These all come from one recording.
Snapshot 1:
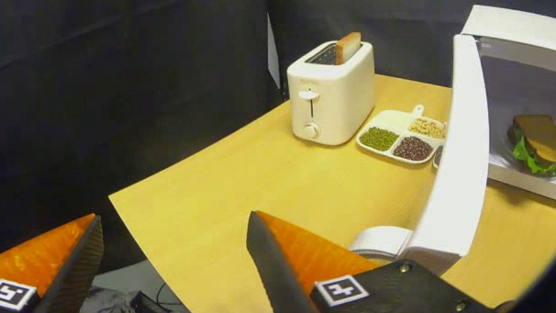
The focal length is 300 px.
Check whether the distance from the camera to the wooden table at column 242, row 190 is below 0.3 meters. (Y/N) N
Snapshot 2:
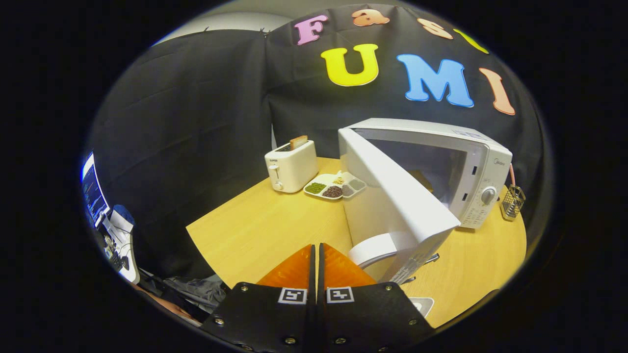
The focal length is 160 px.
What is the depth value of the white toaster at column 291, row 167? ~0.532 meters
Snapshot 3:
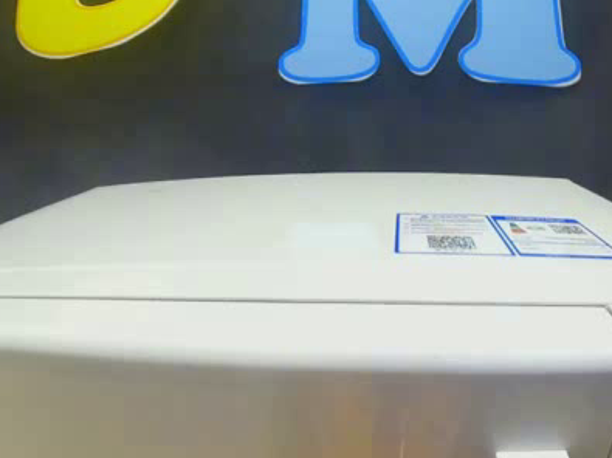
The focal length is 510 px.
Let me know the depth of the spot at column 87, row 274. ~0.164 meters
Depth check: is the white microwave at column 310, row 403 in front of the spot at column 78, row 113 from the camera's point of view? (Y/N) Y
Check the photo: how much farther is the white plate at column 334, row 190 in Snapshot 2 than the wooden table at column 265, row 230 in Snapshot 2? ~0.125 meters
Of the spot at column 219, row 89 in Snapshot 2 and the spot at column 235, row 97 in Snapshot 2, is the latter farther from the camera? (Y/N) Y
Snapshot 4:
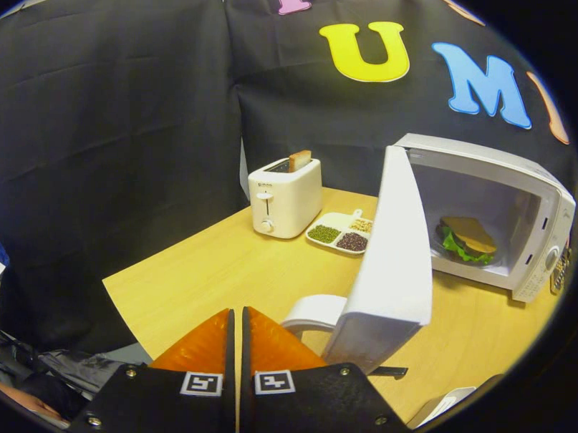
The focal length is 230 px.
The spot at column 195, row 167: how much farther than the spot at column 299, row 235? ~0.321 meters
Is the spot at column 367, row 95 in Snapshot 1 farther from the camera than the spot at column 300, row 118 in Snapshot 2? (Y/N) N
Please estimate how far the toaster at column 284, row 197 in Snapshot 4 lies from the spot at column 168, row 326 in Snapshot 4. ~0.358 meters
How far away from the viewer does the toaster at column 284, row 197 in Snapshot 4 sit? ~0.489 meters
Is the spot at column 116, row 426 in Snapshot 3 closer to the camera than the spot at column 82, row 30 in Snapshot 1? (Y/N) Y
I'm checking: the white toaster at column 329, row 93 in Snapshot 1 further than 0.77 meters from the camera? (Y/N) N
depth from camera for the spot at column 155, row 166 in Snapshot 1 ~0.954 meters
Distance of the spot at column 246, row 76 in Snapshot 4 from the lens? ~0.877 meters
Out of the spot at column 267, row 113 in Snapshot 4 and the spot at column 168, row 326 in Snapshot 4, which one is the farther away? the spot at column 267, row 113 in Snapshot 4
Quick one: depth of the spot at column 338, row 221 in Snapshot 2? ~0.412 meters
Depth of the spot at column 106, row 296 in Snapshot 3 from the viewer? ~0.141 meters
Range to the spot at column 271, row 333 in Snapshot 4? ~0.108 meters
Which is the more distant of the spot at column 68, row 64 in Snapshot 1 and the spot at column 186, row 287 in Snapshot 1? the spot at column 68, row 64 in Snapshot 1
